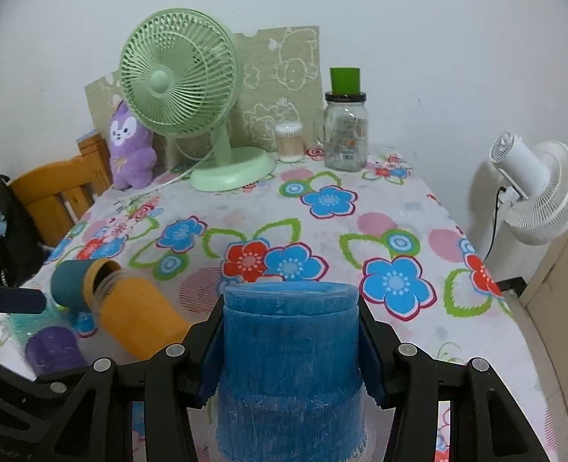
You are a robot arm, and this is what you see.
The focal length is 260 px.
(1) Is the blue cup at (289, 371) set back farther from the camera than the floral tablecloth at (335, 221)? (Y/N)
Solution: N
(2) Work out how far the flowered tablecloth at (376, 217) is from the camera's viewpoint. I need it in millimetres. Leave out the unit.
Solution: 331
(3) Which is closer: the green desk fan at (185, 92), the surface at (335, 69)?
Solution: green desk fan at (185, 92)
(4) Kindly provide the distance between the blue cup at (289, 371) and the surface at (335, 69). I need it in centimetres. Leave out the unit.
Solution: 43.5
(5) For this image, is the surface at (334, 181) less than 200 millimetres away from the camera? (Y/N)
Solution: N
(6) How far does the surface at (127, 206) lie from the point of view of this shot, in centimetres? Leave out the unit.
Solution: 45.1
